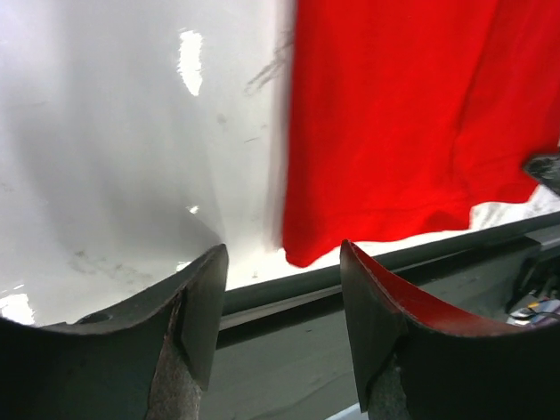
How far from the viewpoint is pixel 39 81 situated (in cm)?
9.5

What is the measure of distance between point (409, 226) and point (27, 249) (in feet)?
0.577

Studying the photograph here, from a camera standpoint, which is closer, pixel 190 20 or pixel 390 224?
pixel 190 20

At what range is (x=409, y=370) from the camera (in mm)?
67

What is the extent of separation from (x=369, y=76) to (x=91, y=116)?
0.105 metres

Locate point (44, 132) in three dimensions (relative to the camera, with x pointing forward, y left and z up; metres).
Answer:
(0.100, 0.068, 0.023)

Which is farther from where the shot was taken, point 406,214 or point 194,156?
point 406,214

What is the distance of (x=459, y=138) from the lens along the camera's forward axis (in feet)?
0.626

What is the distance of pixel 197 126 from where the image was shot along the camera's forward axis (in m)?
0.122

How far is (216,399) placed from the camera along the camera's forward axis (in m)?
0.193

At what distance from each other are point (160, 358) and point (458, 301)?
0.296 metres

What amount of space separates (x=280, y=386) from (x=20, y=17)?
21.7 centimetres

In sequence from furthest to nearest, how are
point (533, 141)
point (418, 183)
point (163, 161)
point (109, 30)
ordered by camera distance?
point (533, 141)
point (418, 183)
point (163, 161)
point (109, 30)

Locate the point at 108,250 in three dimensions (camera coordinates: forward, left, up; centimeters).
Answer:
(12.6, 6.2, -1.5)

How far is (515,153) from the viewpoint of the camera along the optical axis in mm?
225

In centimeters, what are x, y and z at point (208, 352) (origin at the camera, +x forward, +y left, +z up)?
(11.9, 2.4, -4.9)

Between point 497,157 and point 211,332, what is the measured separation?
20.5cm

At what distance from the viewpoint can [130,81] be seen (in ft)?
0.346

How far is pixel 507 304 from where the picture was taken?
1.207 ft

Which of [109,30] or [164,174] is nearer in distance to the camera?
[109,30]

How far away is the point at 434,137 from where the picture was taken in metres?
0.178

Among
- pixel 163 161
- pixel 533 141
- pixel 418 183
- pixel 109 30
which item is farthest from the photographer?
pixel 533 141

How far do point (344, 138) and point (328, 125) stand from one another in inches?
0.45
